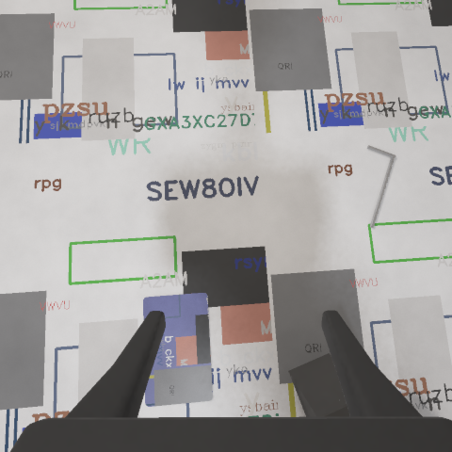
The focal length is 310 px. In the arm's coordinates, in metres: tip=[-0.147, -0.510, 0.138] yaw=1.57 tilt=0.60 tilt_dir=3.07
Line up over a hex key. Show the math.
Hex key: at (384, 182)
Going straight down, the gripper lands at: (236, 298)
Error right in the image: about 0.137 m
Error up in the image: about 0.103 m
Image right, in the arm's axes = (cos(yaw), sin(yaw)) = (cos(1.57), sin(1.57)) = (0.001, 1.000)
Image up, in the arm's axes = (-sin(yaw), cos(yaw)) = (-1.000, 0.001)
Move = error right * image right + error up * image up = 0.137 * (0.001, 1.000) + 0.103 * (-1.000, 0.001) = (-0.103, 0.137) m
Goal = tip + move = (-0.147, -0.510) + (-0.103, 0.137) = (-0.250, -0.373) m
Distance to move = sqrt((-0.103)^2 + 0.137^2) = 0.171 m
Lined up already (within 0.02 m)? 0.171 >= 0.02, so no
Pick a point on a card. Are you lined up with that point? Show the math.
Card: at (181, 351)
Going straight down, the gripper lands at: (236, 298)
Error right in the image: about -0.046 m
Error up in the image: about -0.043 m
Image right, in the arm's axes = (cos(yaw), sin(yaw)) = (cos(1.57), sin(1.57)) = (0.001, 1.000)
Image up, in the arm's axes = (-sin(yaw), cos(yaw)) = (-1.000, 0.001)
Move = error right * image right + error up * image up = -0.046 * (0.001, 1.000) + (-0.043) * (-1.000, 0.001) = (0.043, -0.046) m
Goal = tip + move = (-0.147, -0.510) + (0.043, -0.046) = (-0.104, -0.556) m
Distance to move = sqrt(0.043^2 + (-0.046)^2) = 0.063 m
Lined up (within 0.02 m)? 0.063 >= 0.02, so no
